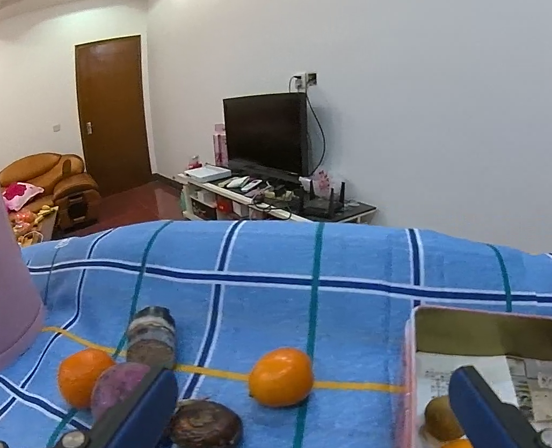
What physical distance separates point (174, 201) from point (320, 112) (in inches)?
86.56

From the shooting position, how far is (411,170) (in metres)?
1.340

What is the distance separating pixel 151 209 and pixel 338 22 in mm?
2550

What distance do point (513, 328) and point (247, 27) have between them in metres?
2.357

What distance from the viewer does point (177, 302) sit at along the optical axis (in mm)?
264

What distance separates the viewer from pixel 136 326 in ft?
0.706

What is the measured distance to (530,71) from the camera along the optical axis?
808 mm

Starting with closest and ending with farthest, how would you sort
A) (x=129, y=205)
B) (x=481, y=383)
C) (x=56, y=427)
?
(x=481, y=383) < (x=56, y=427) < (x=129, y=205)

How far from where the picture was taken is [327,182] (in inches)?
63.88

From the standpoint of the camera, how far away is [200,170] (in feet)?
7.655

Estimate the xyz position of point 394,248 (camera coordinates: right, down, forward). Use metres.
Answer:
(0.095, 0.018, 0.252)

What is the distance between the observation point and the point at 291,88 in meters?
1.756

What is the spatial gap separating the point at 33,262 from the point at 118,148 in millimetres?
4143

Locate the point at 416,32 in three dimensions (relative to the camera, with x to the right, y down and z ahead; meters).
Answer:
(0.552, -0.835, 1.128)

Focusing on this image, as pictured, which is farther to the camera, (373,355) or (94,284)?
(94,284)

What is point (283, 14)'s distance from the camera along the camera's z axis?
67.14 inches

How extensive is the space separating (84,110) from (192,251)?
4.297 meters

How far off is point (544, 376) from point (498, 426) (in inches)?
7.36

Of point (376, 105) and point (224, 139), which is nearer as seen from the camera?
point (376, 105)

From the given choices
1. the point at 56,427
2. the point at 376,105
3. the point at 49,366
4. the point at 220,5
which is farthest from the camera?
the point at 220,5

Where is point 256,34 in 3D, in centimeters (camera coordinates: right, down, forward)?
(-15.8, -128.1, 194.2)

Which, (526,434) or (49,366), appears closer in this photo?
(526,434)

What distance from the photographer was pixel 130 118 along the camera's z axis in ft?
12.928
